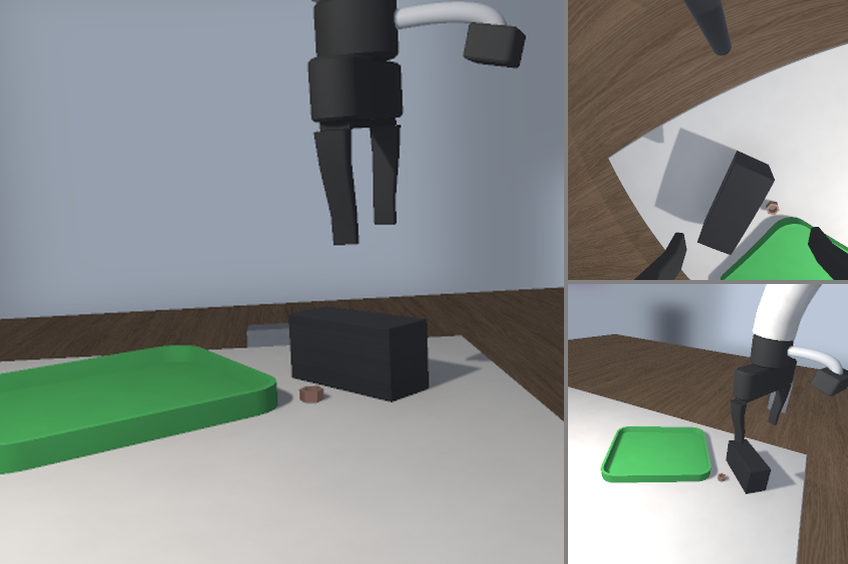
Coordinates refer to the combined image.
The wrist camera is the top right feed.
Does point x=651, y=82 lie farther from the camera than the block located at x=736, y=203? Yes
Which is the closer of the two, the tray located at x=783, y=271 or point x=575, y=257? Should be the tray located at x=783, y=271.
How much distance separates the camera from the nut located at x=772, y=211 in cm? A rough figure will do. 24 cm.
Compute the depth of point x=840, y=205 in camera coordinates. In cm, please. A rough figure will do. Point x=840, y=205 sits about 22 cm away.
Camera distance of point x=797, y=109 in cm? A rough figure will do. Close to 21 cm.
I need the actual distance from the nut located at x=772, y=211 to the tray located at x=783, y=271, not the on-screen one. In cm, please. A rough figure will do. Just about 13 cm.
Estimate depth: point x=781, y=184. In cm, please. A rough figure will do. Close to 23 cm.
